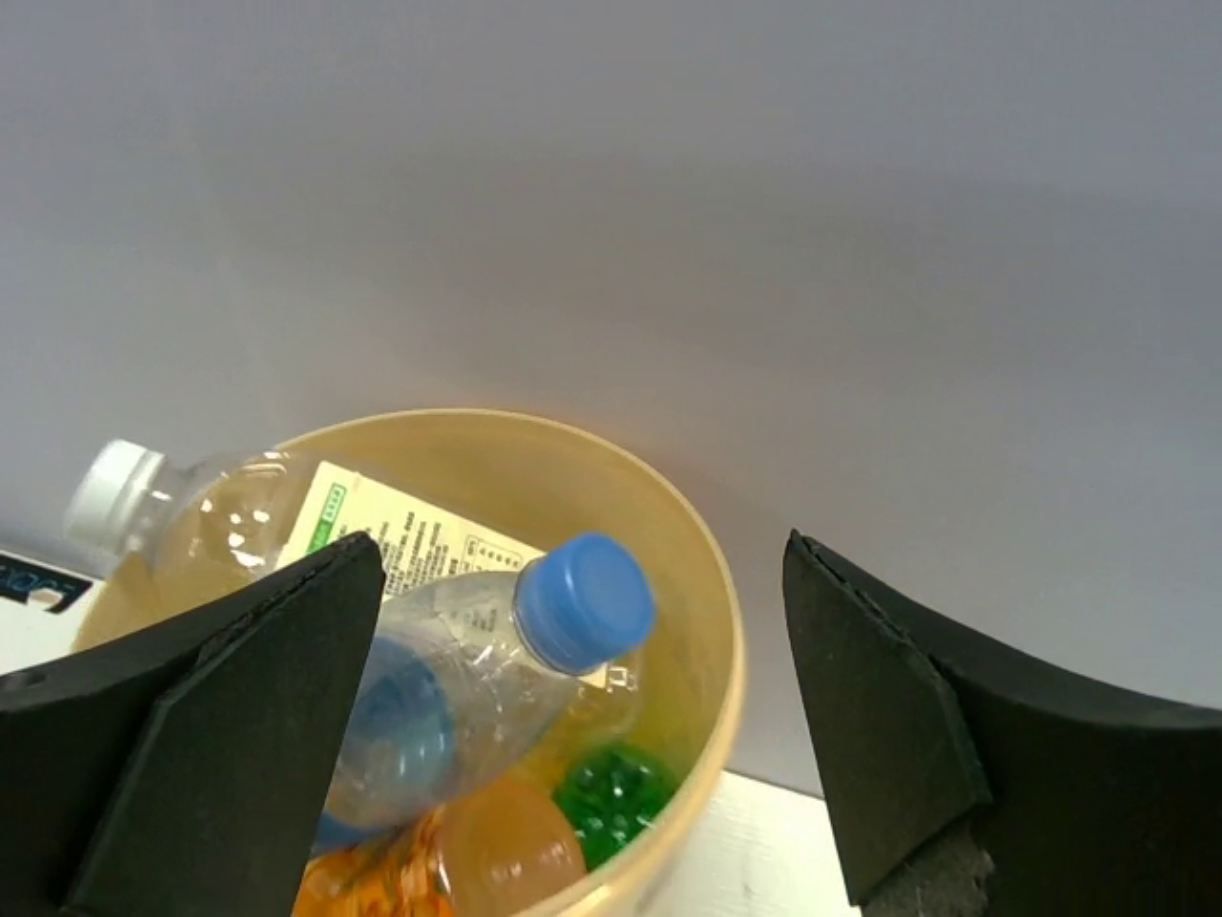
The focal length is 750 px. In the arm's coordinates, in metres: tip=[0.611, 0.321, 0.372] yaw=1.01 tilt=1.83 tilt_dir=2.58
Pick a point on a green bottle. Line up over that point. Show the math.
Green bottle: pixel (617, 788)
Spot straight below the gripper: (583, 663)
Error right in the image ≈ 0.009 m
Error up in the image ≈ 0.057 m (measured parallel to the ground, though from here the point appears below the landing spot)
Image right, in the arm's axes = (cos(yaw), sin(yaw)) = (cos(1.01), sin(1.01)) = (0.532, 0.847)
Image up, in the arm's axes = (-sin(yaw), cos(yaw)) = (-0.847, 0.532)
Move = error right * image right + error up * image up = 0.009 * (0.532, 0.847) + 0.057 * (-0.847, 0.532) = (-0.043, 0.038) m
Goal = tip + move = (0.611, 0.321) + (-0.043, 0.038) = (0.568, 0.359) m
Distance to move = sqrt((-0.043)^2 + 0.038^2) = 0.057 m
Already lined up (within 0.02 m)? 0.057 >= 0.02, so no
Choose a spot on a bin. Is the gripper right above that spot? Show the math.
Bin: pixel (537, 478)
Spot straight below the gripper: (583, 663)
Error right in the image ≈ -0.027 m
Error up in the image ≈ 0.164 m
Image right, in the arm's axes = (cos(yaw), sin(yaw)) = (cos(1.01), sin(1.01)) = (0.532, 0.847)
Image up, in the arm's axes = (-sin(yaw), cos(yaw)) = (-0.847, 0.532)
Move = error right * image right + error up * image up = -0.027 * (0.532, 0.847) + 0.164 * (-0.847, 0.532) = (-0.153, 0.064) m
Goal = tip + move = (0.611, 0.321) + (-0.153, 0.064) = (0.458, 0.385) m
Distance to move = sqrt((-0.153)^2 + 0.064^2) = 0.166 m
Lined up (within 0.02 m)? 0.166 >= 0.02, so no
